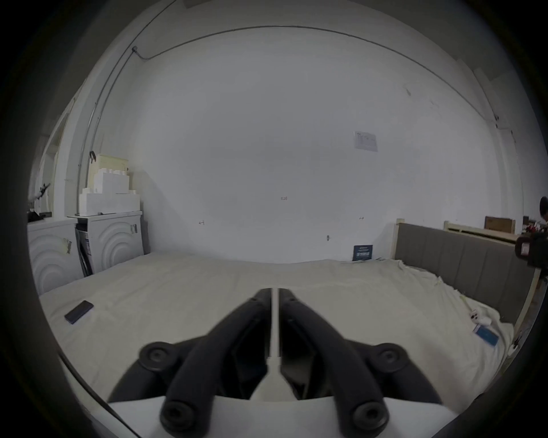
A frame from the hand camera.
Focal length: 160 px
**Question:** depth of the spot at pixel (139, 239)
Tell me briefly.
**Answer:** 109.2 cm.

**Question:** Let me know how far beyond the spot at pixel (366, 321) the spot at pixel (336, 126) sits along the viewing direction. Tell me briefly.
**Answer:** by 65.1 cm

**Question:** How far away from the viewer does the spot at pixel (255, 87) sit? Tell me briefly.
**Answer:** Roughly 109.5 cm from the viewpoint.

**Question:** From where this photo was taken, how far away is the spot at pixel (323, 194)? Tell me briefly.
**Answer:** It's 115.0 cm away.

